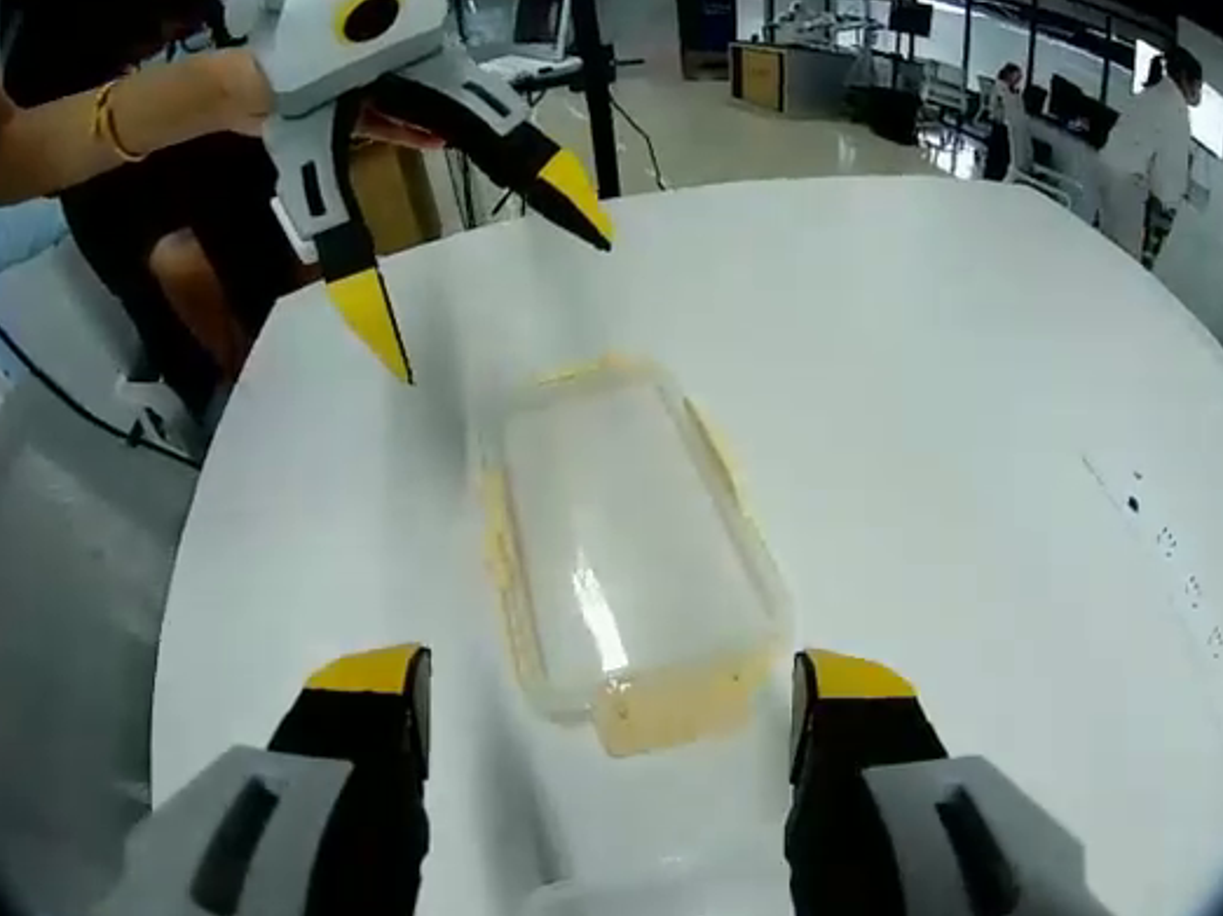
<question>Please check if the container's width goes beyond 8.6 centimeters. Format: JSON</question>
<answer>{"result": true}</answer>
